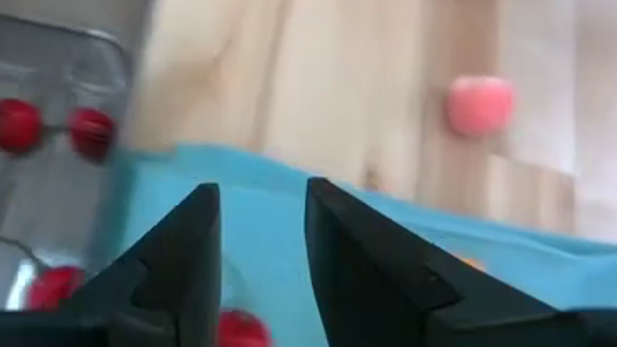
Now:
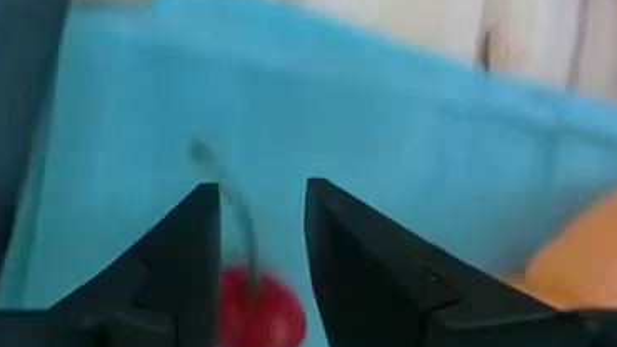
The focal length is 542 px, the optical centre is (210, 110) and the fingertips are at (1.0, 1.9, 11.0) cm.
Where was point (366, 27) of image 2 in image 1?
[300, 168]
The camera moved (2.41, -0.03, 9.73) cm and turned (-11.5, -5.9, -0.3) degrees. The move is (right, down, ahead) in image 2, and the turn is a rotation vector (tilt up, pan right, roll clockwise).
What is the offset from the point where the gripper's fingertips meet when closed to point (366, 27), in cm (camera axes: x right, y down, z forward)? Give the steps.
In image 1: (300, 168)
Lens distortion: small
Corrected for the turn = (300, 168) rotated by (11.5, 5.9, 0.3) degrees = (359, 59)
Shift in y = 59 - 27 = 32 px
Pixels from centre = 59 - 110 = -51 px
Depth = (focal length · move down - pixels from centre · move ahead) / shift = (542 · (-0.03) - (-51) · 9.73) / 32 = (-16.26 - (-496.23)) / 32 = 479.97 / 32 = 15.0 cm
Right of the camera = (x - centre x) · depth / focal length = (366 - 210) · 15.0 / 542 = 4.3 cm
Down from the camera = (y - centre y) · depth / focal length = (27 - 110) · 15.0 / 542 = -2.3 cm
Offset = (right, down, depth) - fingertips = (4.3, -2.3, 15.0) - (1.0, 1.9, 11.0) = (3.3, -4.2, 4.0) cm
Between the fingers? no
